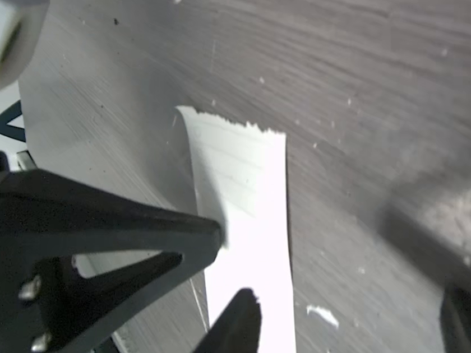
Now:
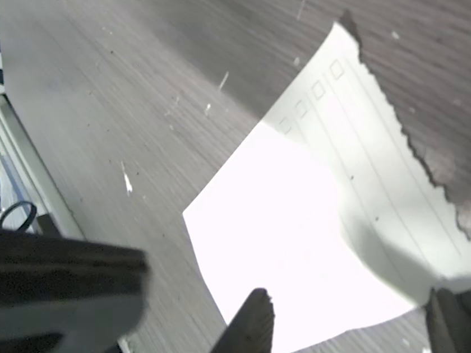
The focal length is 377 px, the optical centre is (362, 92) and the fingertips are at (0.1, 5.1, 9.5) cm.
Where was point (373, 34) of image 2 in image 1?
[251, 80]
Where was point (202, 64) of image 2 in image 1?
[159, 110]
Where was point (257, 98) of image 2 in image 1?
[194, 132]
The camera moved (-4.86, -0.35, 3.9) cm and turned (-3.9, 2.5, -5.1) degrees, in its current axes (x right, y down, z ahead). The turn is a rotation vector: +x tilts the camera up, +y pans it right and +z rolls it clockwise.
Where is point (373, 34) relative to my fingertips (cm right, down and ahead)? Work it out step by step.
In image 1: (251, 80)
Lens distortion: small
With the camera's turn undone = (251, 80) rotated by (3.9, -2.5, 5.1) degrees = (235, 43)
Disparity in x = 235 − 373 = -138 px
Pixels from centre = 235 − 362 = -127 px
Depth = (focal length × move right − pixels from centre × move ahead) / disparity = (377 × (-4.86) − (-127) × 3.9) / (-138) = (-1832.22 − (-495.3)) / (-138) = -1336.92 / (-138) = 9.7 cm
Right of the camera = (x − centre x) × depth / focal length = (373 − 362) × 9.7 / 377 = 0.3 cm
Down from the camera = (y − centre y) × depth / focal length = (34 − 92) × 9.7 / 377 = -1.5 cm
From the fingertips = (right, down, depth) − fingertips = (0.3, -1.5, 9.7) − (0.1, 5.1, 9.5) = (0.2, -6.6, 0.2) cm
Between the fingers? no
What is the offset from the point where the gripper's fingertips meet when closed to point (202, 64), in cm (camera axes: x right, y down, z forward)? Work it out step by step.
In image 1: (159, 110)
Lens distortion: small
With the camera's turn undone = (159, 110) rotated by (3.9, -2.5, 5.1) degrees = (137, 65)
Disparity in x = 137 − 202 = -65 px
Pixels from centre = 137 − 362 = -225 px
Depth = (focal length × move right − pixels from centre × move ahead) / disparity = (377 × (-4.86) − (-225) × 3.9) / (-65) = (-1832.22 − (-877.5)) / (-65) = -954.72 / (-65) = 14.7 cm
Right of the camera = (x − centre x) × depth / focal length = (202 − 362) × 14.7 / 377 = -6.2 cm
Down from the camera = (y − centre y) × depth / focal length = (64 − 92) × 14.7 / 377 = -1.1 cm
From the fingertips = (right, down, depth) − fingertips = (-6.2, -1.1, 14.7) − (0.1, 5.1, 9.5) = (-6.3, -6.2, 5.2) cm
Between the fingers? no
